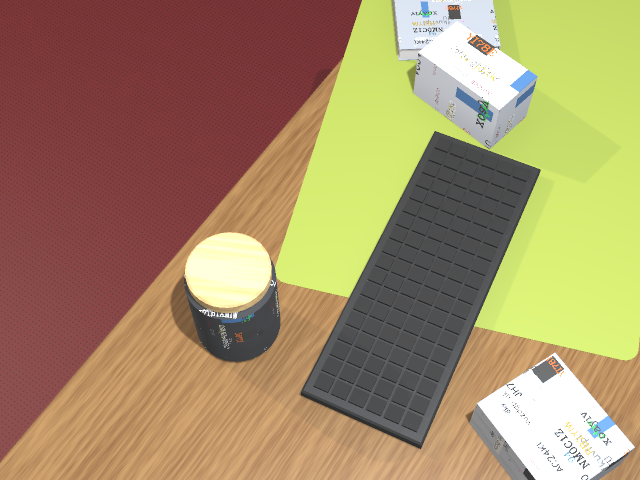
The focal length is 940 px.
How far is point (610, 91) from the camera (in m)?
1.143
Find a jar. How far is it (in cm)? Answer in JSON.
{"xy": [233, 296], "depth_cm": 86.6}
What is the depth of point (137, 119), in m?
2.222
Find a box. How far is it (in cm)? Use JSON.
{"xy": [473, 84], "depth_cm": 105.4}
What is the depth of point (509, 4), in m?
1.218
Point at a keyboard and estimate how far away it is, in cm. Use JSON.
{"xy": [422, 289], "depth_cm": 98.8}
